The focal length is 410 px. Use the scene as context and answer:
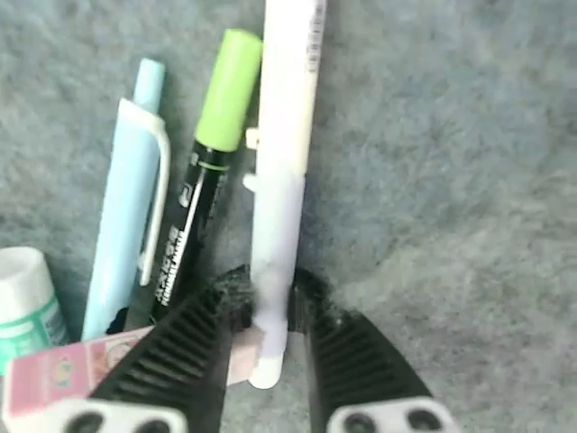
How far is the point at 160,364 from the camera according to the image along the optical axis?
8.9cm

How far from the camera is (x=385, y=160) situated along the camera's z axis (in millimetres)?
103

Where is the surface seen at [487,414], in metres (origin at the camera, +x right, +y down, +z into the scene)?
(0.070, 0.070, 0.141)

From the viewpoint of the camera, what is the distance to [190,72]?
96 mm

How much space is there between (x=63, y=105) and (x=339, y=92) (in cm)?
6.8

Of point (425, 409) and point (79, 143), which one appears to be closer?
point (425, 409)

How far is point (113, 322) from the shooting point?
0.385 ft

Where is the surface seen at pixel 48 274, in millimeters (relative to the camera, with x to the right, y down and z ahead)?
(-69, 18, 120)

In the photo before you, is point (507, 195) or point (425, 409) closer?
point (425, 409)

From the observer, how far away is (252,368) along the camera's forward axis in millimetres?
124

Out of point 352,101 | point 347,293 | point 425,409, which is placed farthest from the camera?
point 347,293

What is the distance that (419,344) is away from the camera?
129 millimetres

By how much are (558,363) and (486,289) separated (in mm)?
40

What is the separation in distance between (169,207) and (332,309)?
0.172 feet

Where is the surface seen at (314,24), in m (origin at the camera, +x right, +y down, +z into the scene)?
(0.006, -0.037, 0.081)

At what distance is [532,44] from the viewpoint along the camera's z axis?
0.090 metres

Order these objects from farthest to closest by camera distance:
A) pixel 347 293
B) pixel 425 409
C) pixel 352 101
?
1. pixel 347 293
2. pixel 352 101
3. pixel 425 409

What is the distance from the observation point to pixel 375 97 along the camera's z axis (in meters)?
0.097

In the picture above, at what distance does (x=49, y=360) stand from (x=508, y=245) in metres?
0.122

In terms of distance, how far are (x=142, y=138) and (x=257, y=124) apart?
0.090 feet

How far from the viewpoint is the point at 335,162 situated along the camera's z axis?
4.11 inches

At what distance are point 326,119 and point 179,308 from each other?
0.198ft
